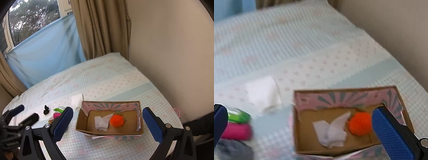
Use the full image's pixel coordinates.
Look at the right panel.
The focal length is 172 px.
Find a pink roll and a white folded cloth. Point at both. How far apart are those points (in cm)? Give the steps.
Pink roll: at (237, 132), depth ≈ 40.7 cm
White folded cloth: at (262, 93), depth ≈ 55.3 cm
Offset in the image plane ≈ 9.3 cm
Depth offset = 55.3 - 40.7 = 14.6 cm
Total distance = sqrt(offset in the image plane^2 + depth offset^2) = sqrt(9.3^2 + 14.6^2) = 17.3 cm
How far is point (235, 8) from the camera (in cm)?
92.3
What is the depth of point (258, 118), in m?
0.489
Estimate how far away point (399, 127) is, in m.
0.081
